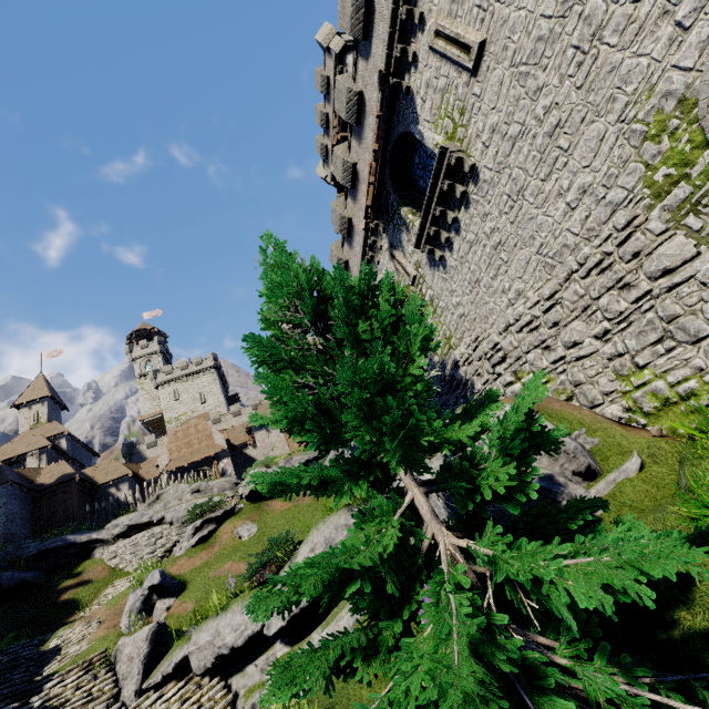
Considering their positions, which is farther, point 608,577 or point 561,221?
point 561,221

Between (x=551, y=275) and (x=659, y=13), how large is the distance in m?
5.49

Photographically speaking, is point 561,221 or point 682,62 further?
point 561,221

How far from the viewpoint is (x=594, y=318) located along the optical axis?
9.09 m

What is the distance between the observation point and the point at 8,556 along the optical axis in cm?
2112

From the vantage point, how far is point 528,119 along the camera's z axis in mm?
9445

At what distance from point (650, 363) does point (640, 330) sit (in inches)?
30.5

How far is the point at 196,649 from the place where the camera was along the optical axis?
33.3 feet

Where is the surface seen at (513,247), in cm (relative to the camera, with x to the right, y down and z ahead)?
(503, -338, 1121)

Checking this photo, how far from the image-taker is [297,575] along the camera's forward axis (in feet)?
10.3

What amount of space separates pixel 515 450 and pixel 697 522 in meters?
3.26

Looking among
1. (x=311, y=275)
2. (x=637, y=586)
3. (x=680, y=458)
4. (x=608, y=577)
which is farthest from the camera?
(x=680, y=458)

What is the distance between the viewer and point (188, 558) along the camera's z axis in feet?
57.7

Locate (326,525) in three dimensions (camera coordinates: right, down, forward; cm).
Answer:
(-74, 449, 930)

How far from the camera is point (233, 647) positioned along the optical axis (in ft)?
31.0

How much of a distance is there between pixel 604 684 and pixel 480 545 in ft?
4.54

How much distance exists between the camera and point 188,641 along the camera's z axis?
11008mm

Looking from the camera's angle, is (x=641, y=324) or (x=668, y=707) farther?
(x=641, y=324)

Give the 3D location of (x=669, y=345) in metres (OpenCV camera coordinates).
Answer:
(6.70, -0.20, 7.54)

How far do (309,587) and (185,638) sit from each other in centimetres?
1210

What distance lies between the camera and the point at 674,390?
7574 millimetres

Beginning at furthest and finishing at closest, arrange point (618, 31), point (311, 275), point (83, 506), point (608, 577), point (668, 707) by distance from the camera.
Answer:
point (83, 506) → point (618, 31) → point (311, 275) → point (668, 707) → point (608, 577)

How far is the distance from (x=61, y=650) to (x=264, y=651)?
10548 millimetres
